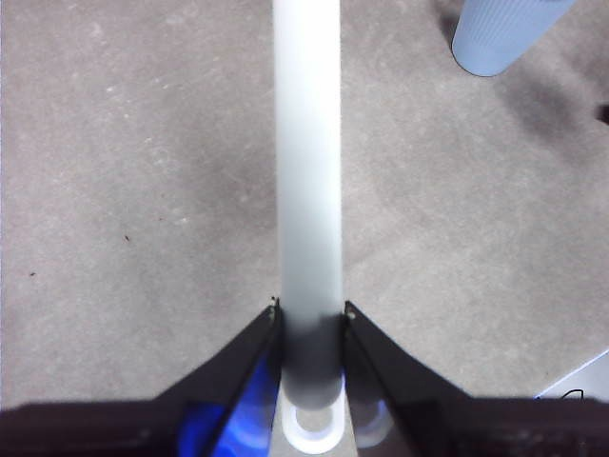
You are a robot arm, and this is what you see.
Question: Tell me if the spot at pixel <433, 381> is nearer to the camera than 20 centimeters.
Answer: yes

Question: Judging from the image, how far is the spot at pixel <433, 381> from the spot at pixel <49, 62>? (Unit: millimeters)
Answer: about 428 millimeters

